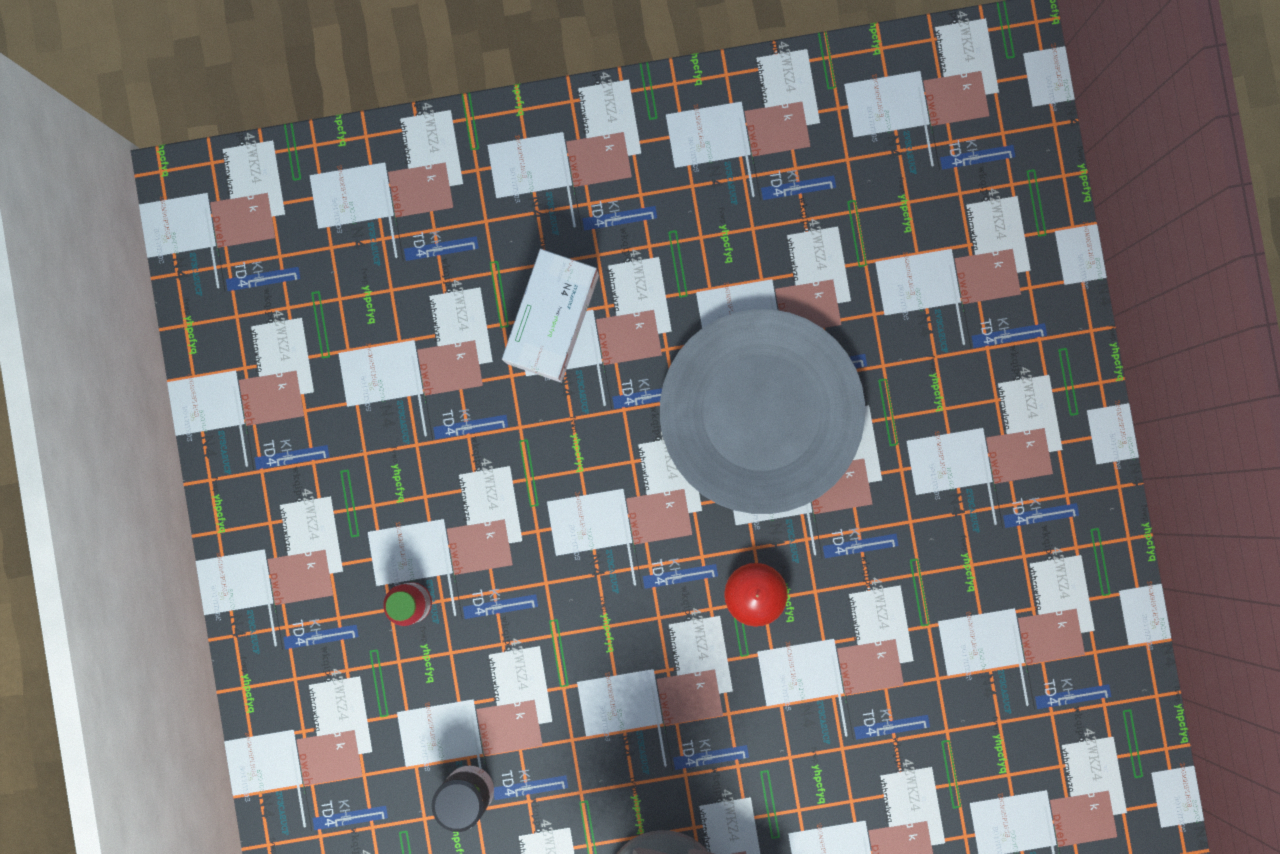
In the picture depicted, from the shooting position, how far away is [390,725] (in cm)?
233.7

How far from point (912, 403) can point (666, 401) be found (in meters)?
0.267

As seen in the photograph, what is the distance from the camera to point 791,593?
233.6 cm

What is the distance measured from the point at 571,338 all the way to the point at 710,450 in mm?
199

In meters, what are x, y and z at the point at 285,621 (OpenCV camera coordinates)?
(-0.384, 0.211, 2.344)

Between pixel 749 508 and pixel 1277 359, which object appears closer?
pixel 1277 359

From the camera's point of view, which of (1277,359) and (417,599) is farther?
(417,599)

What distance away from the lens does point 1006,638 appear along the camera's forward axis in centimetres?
232.9

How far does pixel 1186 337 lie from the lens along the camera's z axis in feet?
6.692

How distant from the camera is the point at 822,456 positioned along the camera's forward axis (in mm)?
2331

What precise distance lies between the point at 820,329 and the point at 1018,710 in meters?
0.462

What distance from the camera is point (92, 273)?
2114 millimetres

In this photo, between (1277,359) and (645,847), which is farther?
(645,847)

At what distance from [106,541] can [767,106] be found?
2.815 feet

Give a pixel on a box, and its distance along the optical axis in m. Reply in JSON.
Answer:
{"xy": [550, 315], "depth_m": 2.280}

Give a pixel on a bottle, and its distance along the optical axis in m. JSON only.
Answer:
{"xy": [407, 604], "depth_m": 2.244}

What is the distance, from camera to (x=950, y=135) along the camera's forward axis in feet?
7.721

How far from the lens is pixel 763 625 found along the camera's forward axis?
229.9 cm

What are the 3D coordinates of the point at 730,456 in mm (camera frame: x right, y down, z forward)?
(98, 32, 2339)
